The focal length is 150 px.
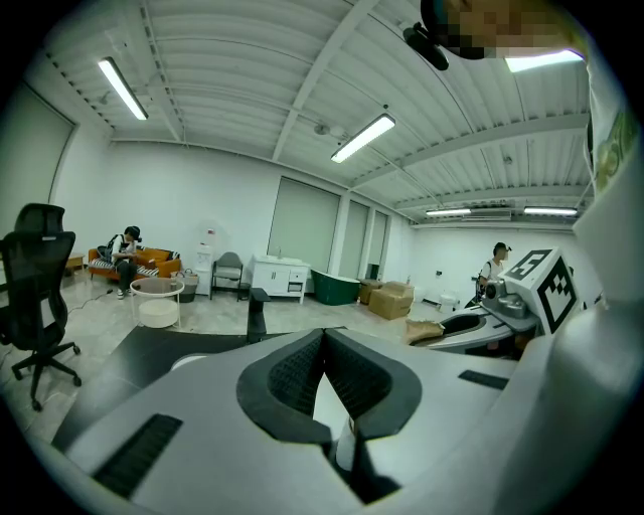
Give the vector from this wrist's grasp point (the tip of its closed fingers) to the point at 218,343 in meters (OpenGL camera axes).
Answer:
(-0.350, -0.233, -0.288)

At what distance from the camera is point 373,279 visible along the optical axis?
489.6 centimetres

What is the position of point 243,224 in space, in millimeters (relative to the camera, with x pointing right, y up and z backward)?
(-1672, 641, -2897)

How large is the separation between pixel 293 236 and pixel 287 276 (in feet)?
3.418

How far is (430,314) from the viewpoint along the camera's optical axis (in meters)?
3.507

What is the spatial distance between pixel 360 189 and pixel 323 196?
104.1cm

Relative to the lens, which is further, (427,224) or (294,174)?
(427,224)

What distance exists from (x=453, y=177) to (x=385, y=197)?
2073 mm

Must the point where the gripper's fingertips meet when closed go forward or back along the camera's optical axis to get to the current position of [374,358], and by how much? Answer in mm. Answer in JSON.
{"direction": "back", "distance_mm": 27}

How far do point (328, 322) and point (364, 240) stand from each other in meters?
2.870

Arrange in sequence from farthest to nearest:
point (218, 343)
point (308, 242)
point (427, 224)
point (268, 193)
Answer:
point (427, 224), point (308, 242), point (268, 193), point (218, 343)

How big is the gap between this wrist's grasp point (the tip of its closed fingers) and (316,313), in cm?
284.5

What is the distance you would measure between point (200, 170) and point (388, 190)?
4544 mm

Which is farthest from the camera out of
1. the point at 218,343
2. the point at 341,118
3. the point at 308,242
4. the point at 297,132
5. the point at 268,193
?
the point at 308,242

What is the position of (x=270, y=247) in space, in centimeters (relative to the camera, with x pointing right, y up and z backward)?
(-119.3, 17.4, -326.2)

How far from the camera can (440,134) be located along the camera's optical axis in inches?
62.05

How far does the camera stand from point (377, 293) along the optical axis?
3435 millimetres

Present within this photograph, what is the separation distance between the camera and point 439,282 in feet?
14.526

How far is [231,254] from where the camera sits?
2.771 metres

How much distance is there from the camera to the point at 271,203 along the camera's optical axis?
315.3 cm

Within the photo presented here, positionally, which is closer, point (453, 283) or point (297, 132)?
point (297, 132)

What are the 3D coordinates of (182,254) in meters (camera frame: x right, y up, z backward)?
(-2.764, 0.016, -2.349)

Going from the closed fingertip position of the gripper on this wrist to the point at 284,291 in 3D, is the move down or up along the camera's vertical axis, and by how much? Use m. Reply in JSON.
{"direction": "down", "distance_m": 0.643}

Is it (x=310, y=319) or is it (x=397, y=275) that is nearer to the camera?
(x=310, y=319)

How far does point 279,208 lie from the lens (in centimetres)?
328.3

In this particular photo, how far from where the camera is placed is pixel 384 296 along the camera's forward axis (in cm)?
326.4

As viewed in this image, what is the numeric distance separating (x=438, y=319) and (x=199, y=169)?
6.401m
